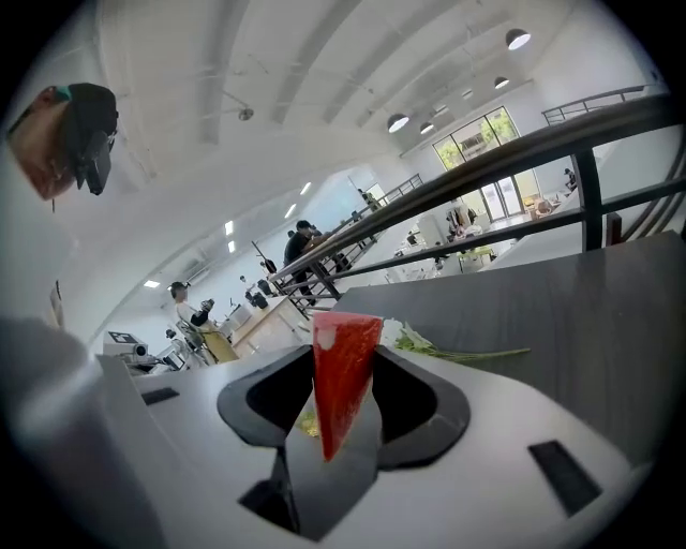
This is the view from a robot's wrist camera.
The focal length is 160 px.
I'm wondering how far point (486, 281) is from the red watermelon wedge @ (340, 375). Give it in inches. Just the number.
=> 17.7
Give me the range from the camera to the red watermelon wedge @ (340, 375). Give it in inches. Just the number.
=> 3.1
Which sits in front relative to the camera, point (402, 300) or point (478, 280)?
=> point (478, 280)
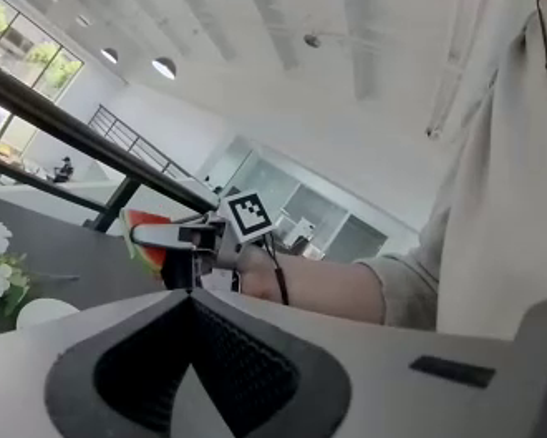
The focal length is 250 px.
I'm wondering how far point (269, 19) is from the watermelon @ (153, 256). Give it in inches. Just the number.
=> 160.0
Give me the range from the camera to point (163, 262). Give it in inches. Just the number.
=> 12.3
Which sits in front relative to the camera, the watermelon @ (153, 256) or point (103, 311)?
=> point (103, 311)
